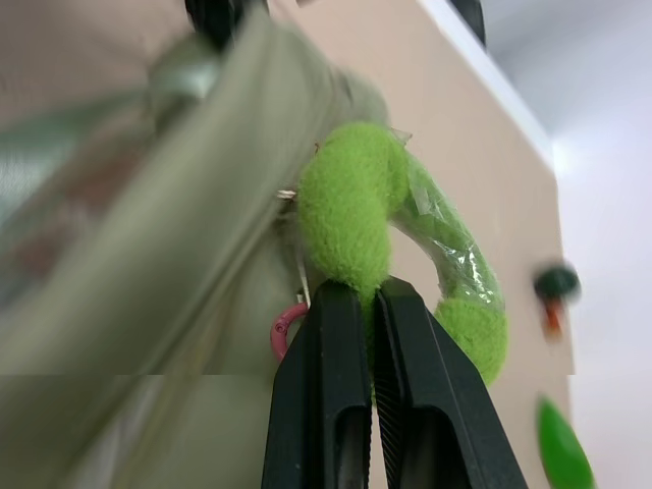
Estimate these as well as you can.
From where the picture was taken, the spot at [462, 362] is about 0.069 m away.
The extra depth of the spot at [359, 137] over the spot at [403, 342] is 0.034 m.
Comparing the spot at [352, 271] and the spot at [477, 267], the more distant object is the spot at [477, 267].
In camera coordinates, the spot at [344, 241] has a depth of 0.087 m.
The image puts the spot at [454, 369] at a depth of 0.067 m.
